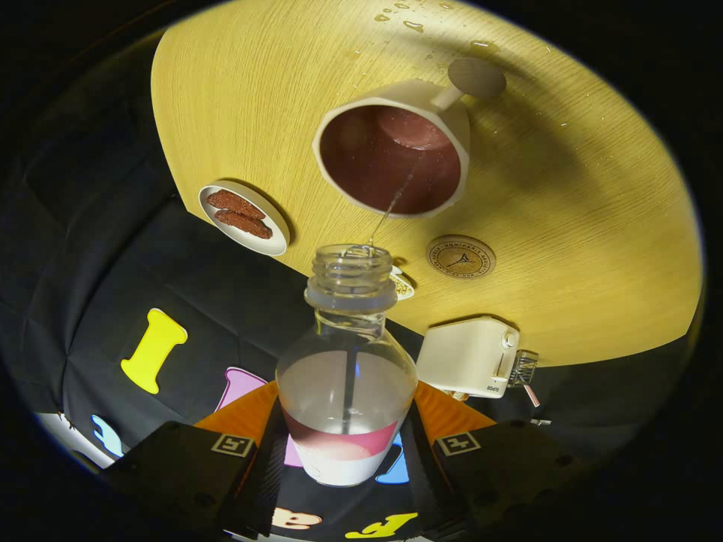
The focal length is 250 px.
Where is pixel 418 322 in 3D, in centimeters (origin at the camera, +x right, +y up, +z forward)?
(15.5, -15.8, 64.0)

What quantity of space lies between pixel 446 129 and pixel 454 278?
1.019ft

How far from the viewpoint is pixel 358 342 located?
0.292 feet

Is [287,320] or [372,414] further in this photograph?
[287,320]

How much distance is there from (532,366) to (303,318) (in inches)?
25.53

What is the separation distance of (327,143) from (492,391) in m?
0.456

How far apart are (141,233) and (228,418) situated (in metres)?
0.972

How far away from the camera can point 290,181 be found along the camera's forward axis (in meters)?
0.308

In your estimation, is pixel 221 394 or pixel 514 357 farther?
pixel 221 394

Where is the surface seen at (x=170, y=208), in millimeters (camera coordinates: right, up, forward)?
(-716, 287, 700)

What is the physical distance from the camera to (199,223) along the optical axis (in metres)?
0.707

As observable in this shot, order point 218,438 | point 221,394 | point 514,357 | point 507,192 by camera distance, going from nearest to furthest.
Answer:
point 218,438 < point 507,192 < point 514,357 < point 221,394

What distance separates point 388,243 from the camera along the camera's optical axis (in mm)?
353

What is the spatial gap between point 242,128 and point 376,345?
0.312 metres

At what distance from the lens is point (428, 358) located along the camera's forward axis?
489mm

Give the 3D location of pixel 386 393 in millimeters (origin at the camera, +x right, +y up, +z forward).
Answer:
(10, -54, 84)

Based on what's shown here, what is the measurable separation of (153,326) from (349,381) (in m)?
0.807

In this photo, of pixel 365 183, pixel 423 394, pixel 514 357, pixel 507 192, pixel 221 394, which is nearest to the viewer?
pixel 423 394

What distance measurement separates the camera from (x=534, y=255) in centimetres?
25.0

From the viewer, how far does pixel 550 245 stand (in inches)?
8.84

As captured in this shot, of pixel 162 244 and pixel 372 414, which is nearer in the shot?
pixel 372 414

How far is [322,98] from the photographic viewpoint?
6.75 inches

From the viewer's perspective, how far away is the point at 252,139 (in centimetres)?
24.6
